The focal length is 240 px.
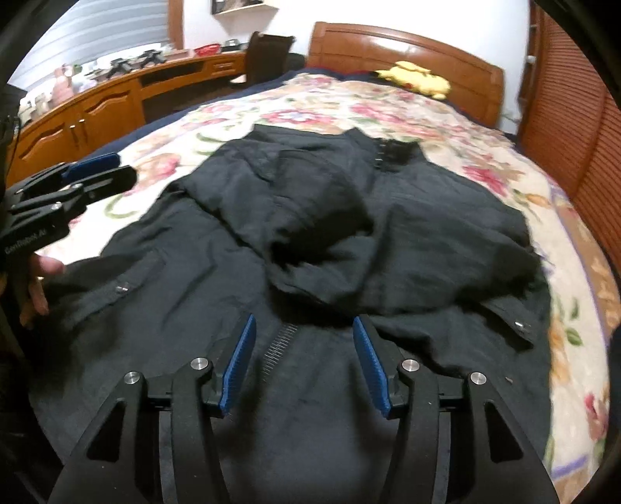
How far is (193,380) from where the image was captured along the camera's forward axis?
6.4 centimetres

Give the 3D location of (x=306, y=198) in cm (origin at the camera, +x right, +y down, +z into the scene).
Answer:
(0.2, -3.9, 15.6)

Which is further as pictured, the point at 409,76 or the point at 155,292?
the point at 409,76

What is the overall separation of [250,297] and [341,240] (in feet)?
0.267

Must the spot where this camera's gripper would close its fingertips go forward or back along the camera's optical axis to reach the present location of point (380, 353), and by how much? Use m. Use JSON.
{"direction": "back", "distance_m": 0.046}

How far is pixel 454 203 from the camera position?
30.1 centimetres

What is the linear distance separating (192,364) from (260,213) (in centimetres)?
20.6

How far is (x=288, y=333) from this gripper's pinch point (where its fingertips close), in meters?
0.030

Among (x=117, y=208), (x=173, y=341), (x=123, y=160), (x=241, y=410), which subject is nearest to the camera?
(x=241, y=410)

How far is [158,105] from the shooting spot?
97.7cm

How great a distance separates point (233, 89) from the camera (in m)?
1.336

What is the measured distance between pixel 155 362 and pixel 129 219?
24.3 centimetres

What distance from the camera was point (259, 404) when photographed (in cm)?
11.9

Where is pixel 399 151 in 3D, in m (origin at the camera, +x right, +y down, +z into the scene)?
(0.167, -0.184, 0.366)

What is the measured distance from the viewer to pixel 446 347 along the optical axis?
130 millimetres

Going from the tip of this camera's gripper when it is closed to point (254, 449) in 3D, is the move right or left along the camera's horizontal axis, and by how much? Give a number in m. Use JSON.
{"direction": "left", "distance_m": 0.028}

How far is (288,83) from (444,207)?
1.273 m

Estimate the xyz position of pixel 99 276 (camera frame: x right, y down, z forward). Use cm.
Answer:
(-20.3, 1.9, 17.2)

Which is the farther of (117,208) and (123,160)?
(123,160)

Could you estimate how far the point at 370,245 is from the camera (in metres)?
0.162

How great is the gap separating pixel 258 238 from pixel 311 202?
91mm

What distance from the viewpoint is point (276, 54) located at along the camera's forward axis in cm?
104.6

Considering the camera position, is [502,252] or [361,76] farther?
[361,76]

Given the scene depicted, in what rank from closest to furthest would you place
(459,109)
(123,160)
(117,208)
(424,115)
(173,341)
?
(173,341) → (117,208) → (123,160) → (424,115) → (459,109)

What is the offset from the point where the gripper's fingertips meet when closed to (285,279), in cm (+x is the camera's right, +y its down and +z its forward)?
(-1.3, -2.2, 2.0)

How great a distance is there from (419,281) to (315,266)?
0.079m

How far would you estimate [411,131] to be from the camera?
0.612m
